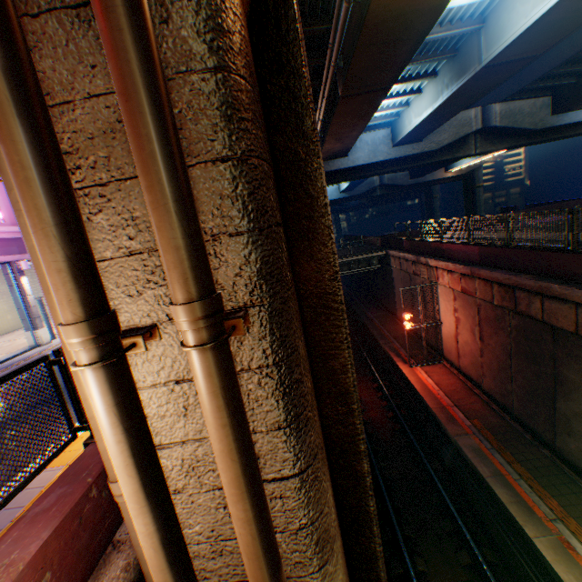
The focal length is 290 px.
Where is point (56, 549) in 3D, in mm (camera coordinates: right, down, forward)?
(-2090, 2309, 2598)

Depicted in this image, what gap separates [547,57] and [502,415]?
64.6ft

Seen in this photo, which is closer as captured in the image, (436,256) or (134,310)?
(134,310)

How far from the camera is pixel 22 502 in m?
4.36

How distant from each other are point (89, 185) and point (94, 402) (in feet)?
3.65

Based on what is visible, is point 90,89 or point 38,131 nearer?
point 38,131

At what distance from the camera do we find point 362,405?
667 inches

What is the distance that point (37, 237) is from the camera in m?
1.24

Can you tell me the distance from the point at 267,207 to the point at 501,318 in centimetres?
1327

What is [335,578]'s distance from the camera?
7.16 feet

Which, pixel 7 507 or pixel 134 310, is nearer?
pixel 134 310

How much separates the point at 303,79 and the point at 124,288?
6.29 ft

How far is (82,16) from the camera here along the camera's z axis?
1.40 meters

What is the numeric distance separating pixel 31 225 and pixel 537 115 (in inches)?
1162

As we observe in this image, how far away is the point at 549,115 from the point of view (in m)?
20.6

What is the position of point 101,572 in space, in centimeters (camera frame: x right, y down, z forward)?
(-189, 281, 290)

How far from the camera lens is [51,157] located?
4.04 ft

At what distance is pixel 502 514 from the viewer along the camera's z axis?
9156mm

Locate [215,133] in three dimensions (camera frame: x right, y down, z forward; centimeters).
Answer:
(-39, -81, 149)

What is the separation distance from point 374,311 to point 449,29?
877 inches

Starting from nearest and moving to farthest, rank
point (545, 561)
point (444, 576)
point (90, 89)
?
point (90, 89) → point (545, 561) → point (444, 576)

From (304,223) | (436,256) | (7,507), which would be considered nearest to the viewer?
(304,223)

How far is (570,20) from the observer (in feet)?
29.1
